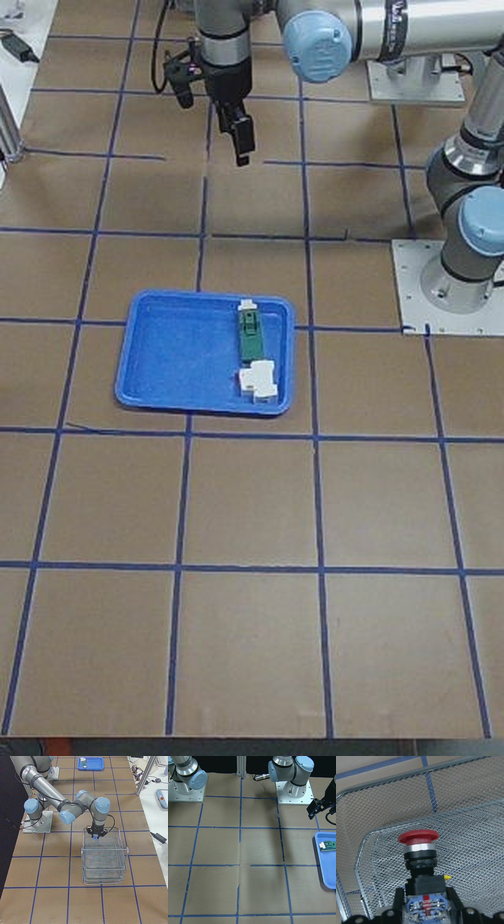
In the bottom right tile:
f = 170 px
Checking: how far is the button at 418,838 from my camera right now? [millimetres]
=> 154 mm
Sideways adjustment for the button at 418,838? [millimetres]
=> 7 mm to the left
